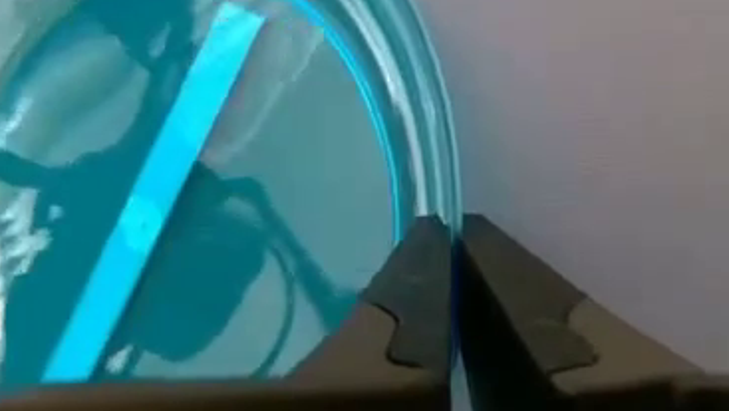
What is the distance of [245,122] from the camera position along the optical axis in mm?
153

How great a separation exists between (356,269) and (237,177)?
0.04m

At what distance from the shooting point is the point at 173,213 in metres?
0.16

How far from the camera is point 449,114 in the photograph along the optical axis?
136 mm

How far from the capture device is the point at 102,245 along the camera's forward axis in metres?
0.16

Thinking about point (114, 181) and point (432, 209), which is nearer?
point (432, 209)

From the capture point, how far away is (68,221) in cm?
16.8

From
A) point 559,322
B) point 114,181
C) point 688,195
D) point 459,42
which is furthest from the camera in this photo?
point 114,181

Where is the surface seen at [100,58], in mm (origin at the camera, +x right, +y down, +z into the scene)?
(-69, -39, 167)

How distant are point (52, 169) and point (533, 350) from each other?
0.485 feet

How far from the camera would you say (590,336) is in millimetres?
66

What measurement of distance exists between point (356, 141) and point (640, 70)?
0.202ft

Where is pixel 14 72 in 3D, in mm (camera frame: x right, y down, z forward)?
(-96, -37, 176)

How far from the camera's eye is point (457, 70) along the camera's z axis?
5.40 inches

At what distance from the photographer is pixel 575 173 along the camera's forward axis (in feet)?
0.41

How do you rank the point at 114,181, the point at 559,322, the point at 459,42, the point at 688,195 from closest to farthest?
the point at 559,322
the point at 688,195
the point at 459,42
the point at 114,181

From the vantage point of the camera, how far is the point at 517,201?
128 mm

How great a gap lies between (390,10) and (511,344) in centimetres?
9.3

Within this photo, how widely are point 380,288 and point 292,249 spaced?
0.231ft

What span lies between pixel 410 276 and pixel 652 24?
0.260 ft

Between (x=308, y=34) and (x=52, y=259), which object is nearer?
(x=308, y=34)

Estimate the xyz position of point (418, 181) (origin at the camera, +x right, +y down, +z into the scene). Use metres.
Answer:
(0.012, -0.005, 0.137)
